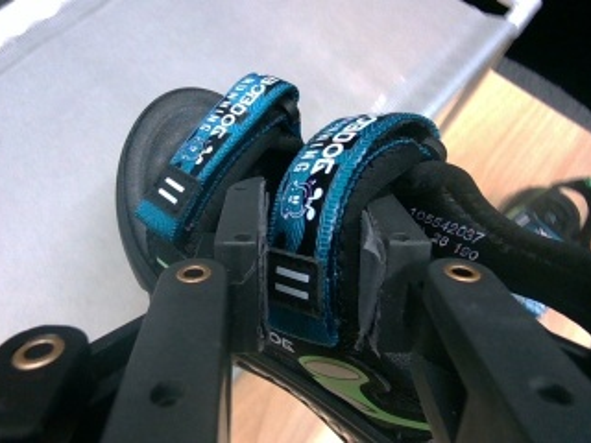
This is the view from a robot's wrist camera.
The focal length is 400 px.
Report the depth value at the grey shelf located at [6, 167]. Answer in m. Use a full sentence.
The z-distance from the camera to the grey shelf located at [6, 167] is 0.22 m.
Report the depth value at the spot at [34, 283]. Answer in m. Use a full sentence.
The z-distance from the camera to the spot at [34, 283] is 0.20 m.
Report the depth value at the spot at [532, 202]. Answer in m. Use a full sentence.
The z-distance from the camera to the spot at [532, 202] is 0.38 m.
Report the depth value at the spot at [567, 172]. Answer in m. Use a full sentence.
The z-distance from the camera to the spot at [567, 172] is 0.46 m.
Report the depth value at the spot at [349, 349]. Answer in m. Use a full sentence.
The z-distance from the camera to the spot at [349, 349] is 0.10 m.
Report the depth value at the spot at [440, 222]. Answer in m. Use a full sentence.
The z-distance from the camera to the spot at [440, 222] is 0.11 m.
